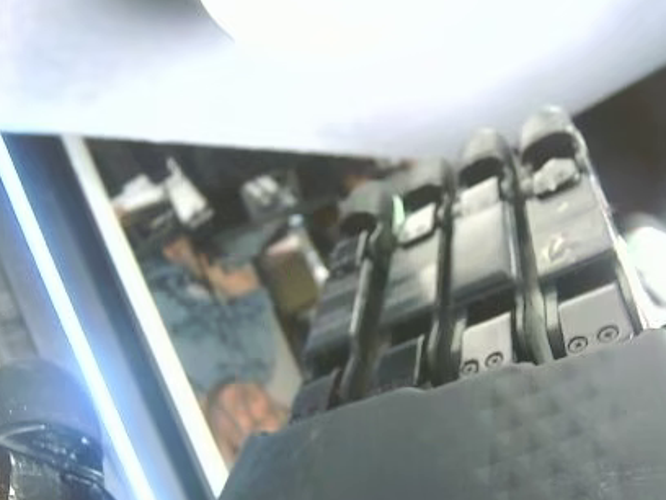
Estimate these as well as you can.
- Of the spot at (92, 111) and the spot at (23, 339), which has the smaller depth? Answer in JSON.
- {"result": "spot at (92, 111)"}
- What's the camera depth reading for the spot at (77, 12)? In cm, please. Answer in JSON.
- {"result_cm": 23.5}
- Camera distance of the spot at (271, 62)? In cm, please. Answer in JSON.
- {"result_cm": 33.5}
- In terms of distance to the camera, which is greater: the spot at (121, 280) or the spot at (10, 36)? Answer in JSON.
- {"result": "spot at (121, 280)"}
